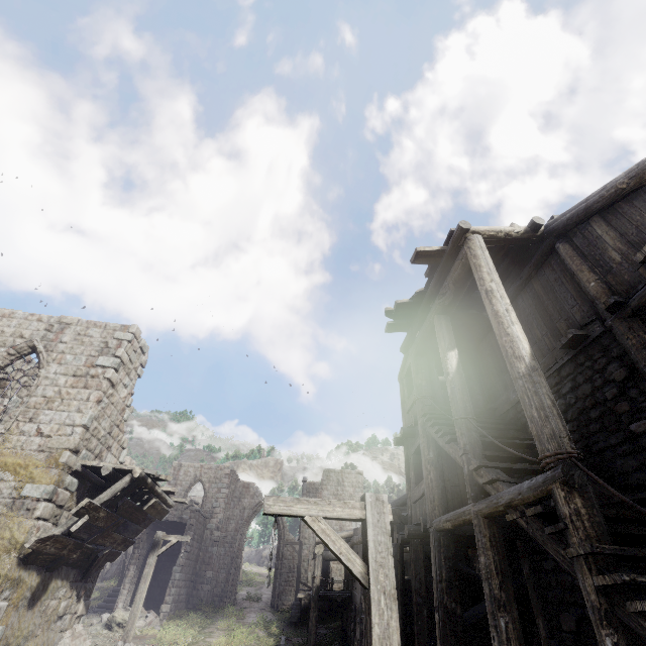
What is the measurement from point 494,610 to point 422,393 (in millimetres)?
5319

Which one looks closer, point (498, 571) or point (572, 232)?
point (498, 571)

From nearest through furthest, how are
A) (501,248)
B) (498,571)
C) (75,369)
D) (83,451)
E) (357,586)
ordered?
(498,571), (501,248), (83,451), (75,369), (357,586)

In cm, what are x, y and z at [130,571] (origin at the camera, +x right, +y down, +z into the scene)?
(-1353, 1751, 2273)

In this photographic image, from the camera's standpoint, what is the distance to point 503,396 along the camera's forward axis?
30.0ft

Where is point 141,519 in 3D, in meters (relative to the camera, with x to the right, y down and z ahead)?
(-6.89, 7.46, 12.28)

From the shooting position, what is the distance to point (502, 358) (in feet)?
30.9

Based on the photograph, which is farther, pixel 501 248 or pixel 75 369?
pixel 75 369

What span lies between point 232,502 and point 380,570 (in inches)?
1256

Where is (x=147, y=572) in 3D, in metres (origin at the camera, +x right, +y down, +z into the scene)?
(-7.36, 10.50, 13.57)

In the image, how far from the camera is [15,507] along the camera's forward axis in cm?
861

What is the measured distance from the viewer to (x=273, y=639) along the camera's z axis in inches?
707

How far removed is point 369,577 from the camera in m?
3.49

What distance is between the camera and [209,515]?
2941 cm

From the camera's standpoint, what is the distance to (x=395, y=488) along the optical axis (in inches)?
2948

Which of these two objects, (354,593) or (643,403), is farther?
(354,593)

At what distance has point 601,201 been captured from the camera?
6371 mm

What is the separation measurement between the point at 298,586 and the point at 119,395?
67.8 feet

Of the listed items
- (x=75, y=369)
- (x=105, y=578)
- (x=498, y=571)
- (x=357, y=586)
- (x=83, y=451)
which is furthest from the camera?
(x=105, y=578)

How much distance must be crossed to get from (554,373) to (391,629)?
6.43 metres

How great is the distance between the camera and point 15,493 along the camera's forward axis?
8.80 meters

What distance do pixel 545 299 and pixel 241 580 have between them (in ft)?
159

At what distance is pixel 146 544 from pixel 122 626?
6.43 metres
